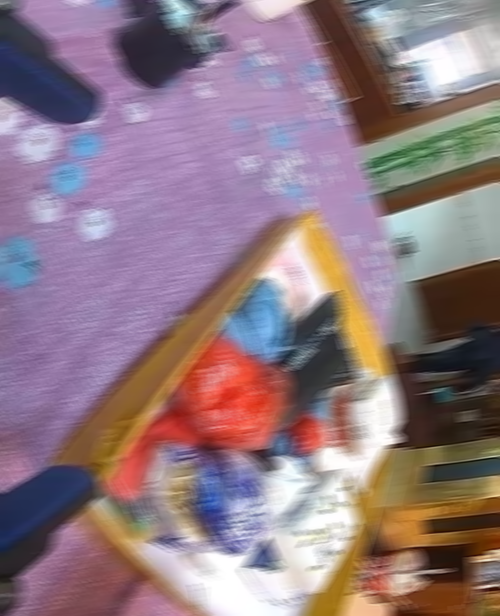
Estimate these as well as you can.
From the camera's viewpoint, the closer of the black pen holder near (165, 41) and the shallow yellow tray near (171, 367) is the shallow yellow tray.
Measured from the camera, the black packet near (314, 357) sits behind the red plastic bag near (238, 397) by 7.5 cm.
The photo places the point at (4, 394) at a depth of 14.5 cm.
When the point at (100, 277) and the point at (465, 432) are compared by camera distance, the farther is the point at (465, 432).
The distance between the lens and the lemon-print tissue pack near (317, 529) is 22.2 cm.
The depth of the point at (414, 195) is 131.2 cm.
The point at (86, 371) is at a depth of 18.4 cm.
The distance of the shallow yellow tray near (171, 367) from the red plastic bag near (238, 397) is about 3.7 cm.
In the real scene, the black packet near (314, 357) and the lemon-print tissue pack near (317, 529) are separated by 11.5 cm, point to point.
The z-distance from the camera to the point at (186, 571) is 19.3 cm.
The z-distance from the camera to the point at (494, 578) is 181.9 cm.
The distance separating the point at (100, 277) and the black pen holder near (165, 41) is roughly 17.1 cm.
